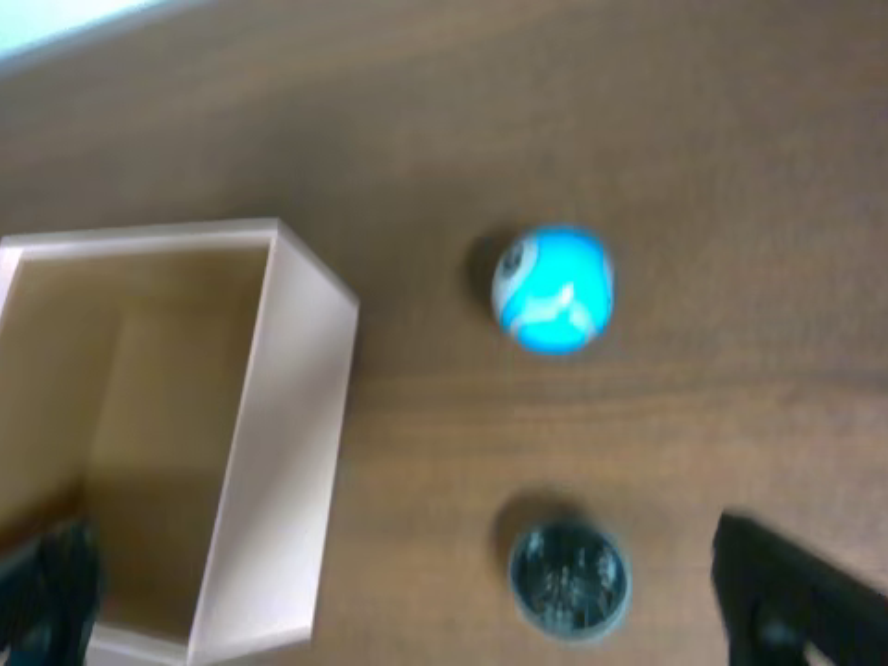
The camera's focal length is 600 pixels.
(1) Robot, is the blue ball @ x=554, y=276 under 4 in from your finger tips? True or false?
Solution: False.
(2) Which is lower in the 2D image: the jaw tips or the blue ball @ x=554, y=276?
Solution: The jaw tips.
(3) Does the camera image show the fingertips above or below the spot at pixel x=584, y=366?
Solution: Below.
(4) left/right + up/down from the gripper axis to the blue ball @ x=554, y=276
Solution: Right 2.9 in, down 0.8 in.
